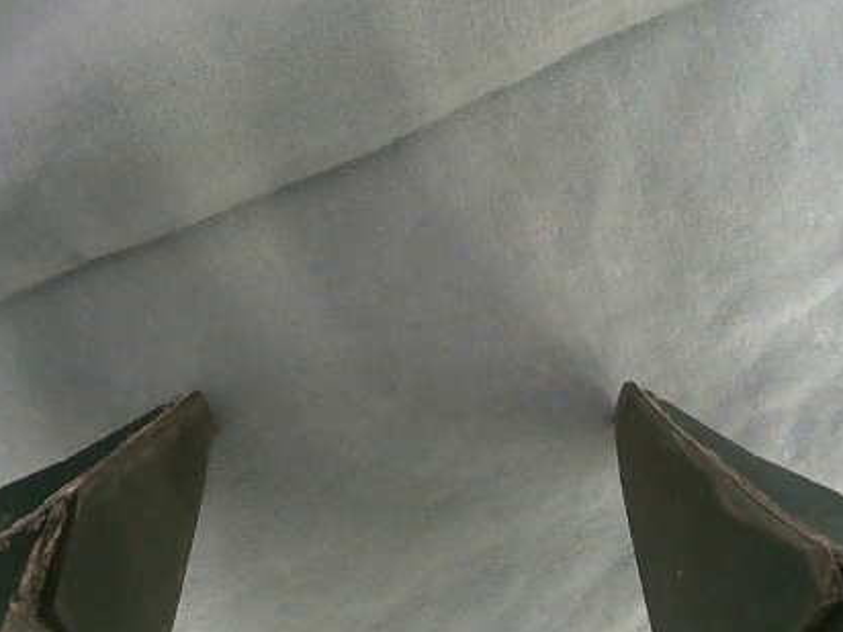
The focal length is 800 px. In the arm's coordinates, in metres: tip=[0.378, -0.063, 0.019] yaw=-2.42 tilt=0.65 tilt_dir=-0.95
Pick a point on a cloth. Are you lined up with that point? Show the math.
Cloth: pixel (397, 136)
Spot straight below the gripper: (405, 397)
Error right in the image ≈ -0.002 m
Error up in the image ≈ 0.049 m
Image right, in the arm's axes = (cos(yaw), sin(yaw)) = (cos(-2.42), sin(-2.42)) = (-0.751, -0.661)
Image up, in the arm's axes = (-sin(yaw), cos(yaw)) = (0.661, -0.751)
Move = error right × image right + error up × image up = -0.002 × (-0.751, -0.661) + 0.049 × (0.661, -0.751) = (0.034, -0.035) m
Target = tip + move = (0.378, -0.063) + (0.034, -0.035) = (0.412, -0.098) m
Distance to move = √(0.034² + (-0.035)²) = 0.049 m
Lined up (within 0.02 m)? 0.049 ≥ 0.02, so no
